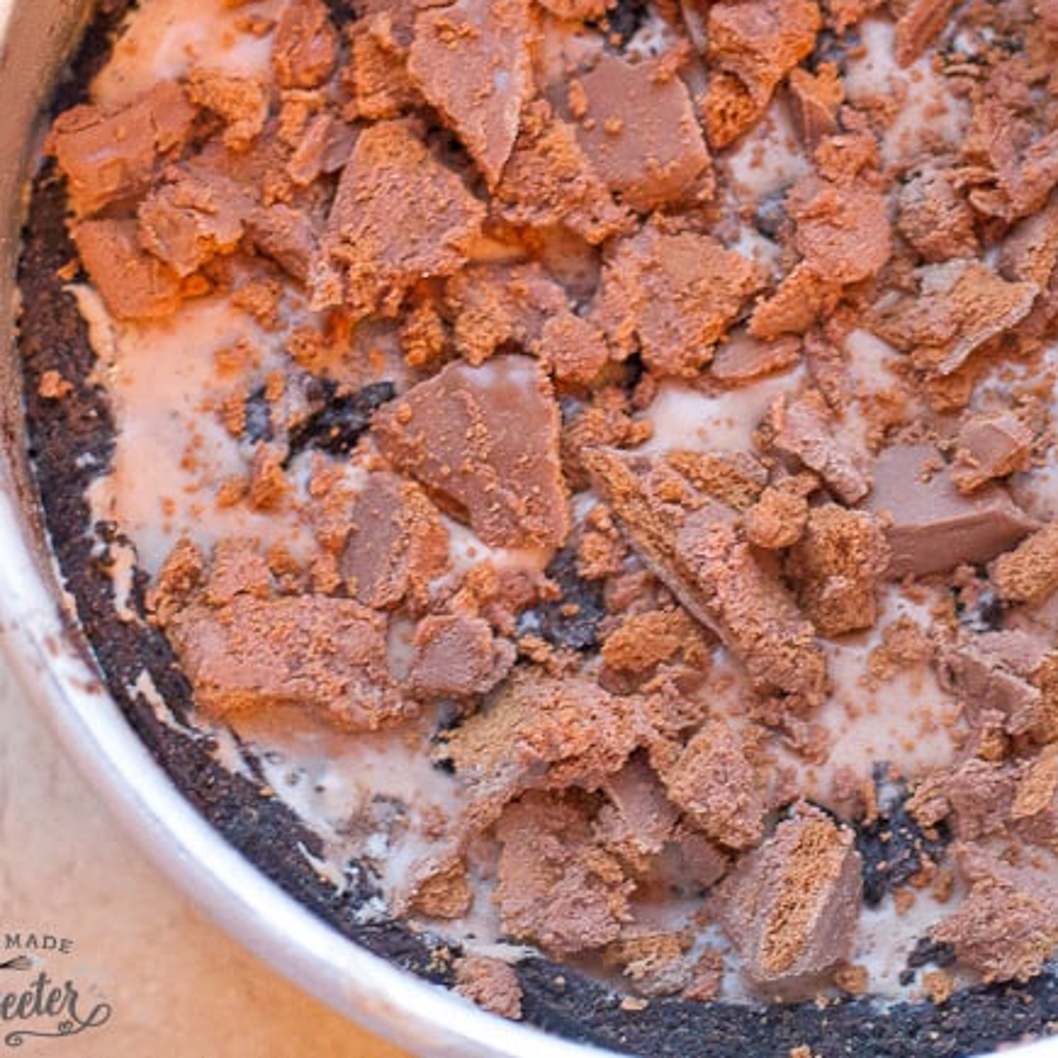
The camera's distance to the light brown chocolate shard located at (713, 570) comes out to fourteen inches.
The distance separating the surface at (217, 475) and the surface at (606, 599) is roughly two inches.
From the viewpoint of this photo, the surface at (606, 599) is fifteen inches away.
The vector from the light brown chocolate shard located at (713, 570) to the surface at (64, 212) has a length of four inches.
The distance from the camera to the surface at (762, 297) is fifteen inches.
